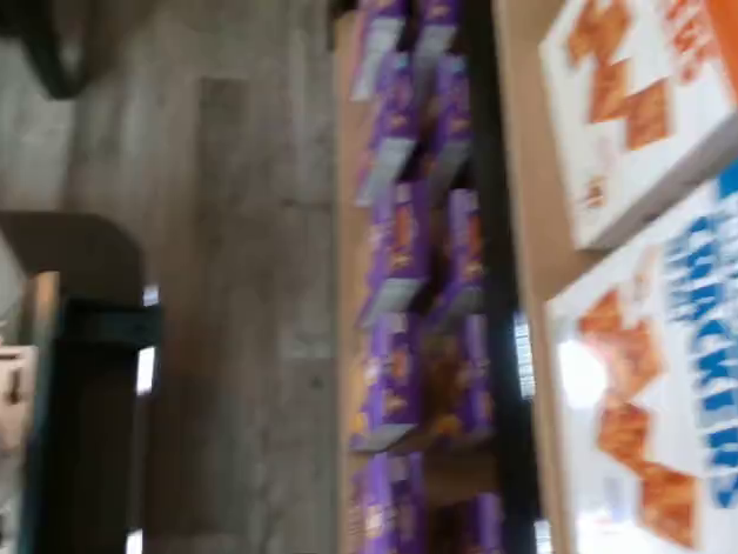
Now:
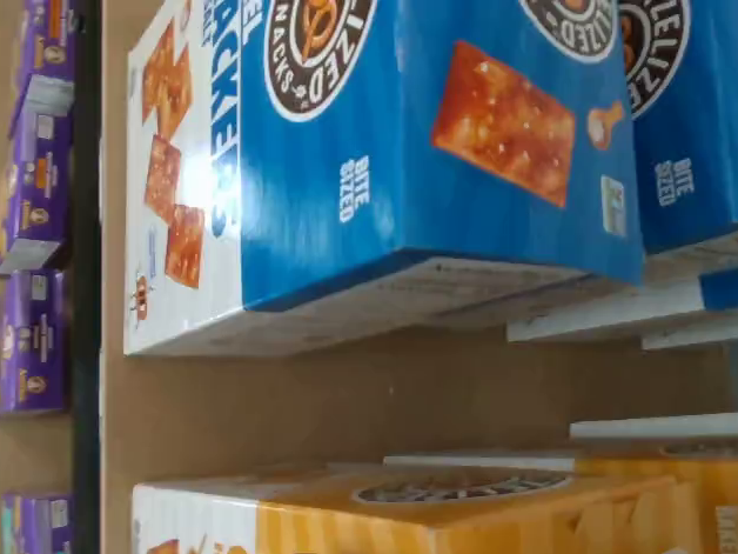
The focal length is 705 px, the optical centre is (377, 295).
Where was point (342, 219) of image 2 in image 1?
out of view
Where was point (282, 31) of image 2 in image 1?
out of view
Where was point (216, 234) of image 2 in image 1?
[729, 506]
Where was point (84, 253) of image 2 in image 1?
[517, 477]
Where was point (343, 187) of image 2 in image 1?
out of view
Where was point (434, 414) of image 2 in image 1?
out of view
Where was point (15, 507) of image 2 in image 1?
out of view
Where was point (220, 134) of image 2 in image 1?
[717, 411]
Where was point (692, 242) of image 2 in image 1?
out of view
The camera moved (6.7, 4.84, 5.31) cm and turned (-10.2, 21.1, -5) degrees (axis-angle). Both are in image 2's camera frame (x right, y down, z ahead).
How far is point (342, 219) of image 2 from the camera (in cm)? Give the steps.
Match in image 1: out of view, so can't triangulate
Estimated depth ≈ 15.4 cm
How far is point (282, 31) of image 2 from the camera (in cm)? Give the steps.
Match in image 1: out of view, so can't triangulate
Estimated depth ≈ 19.1 cm
